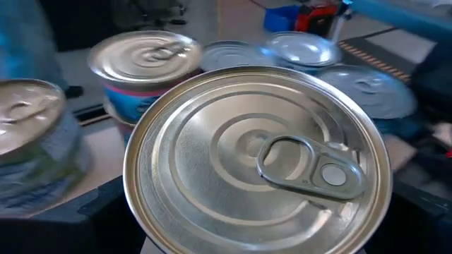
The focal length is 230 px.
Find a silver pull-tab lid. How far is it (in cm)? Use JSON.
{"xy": [332, 178], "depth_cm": 7.4}
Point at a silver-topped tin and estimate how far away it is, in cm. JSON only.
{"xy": [378, 92], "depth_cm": 21.5}
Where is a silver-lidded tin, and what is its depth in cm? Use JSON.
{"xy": [258, 175], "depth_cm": 7.9}
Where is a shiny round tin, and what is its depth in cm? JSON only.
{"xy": [142, 61], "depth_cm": 18.3}
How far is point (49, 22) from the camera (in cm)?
194.5
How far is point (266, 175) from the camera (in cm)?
7.7
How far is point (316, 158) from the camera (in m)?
0.079
